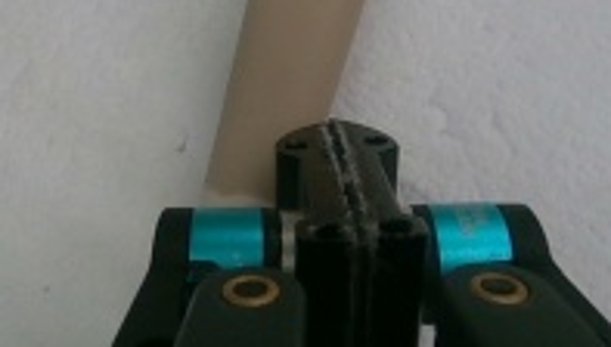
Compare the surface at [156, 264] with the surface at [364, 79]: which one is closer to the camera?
surface at [156, 264]

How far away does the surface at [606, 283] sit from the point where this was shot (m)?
0.114

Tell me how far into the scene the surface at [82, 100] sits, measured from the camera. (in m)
0.126

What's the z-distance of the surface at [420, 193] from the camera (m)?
0.120

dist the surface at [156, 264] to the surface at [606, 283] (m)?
0.075

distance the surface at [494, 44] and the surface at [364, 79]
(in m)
0.027

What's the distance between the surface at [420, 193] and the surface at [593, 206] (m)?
0.029

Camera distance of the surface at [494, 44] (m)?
0.133

